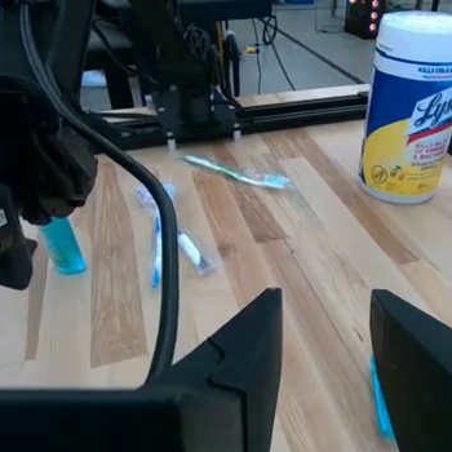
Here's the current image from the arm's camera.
Along the tool axis, the blue mouthwash bottle near column 65, row 246 sits beyond the tool tip by 28.9 cm.
The left-right offset of the blue mouthwash bottle near column 65, row 246 with respect to the end effector is 23.2 cm left.
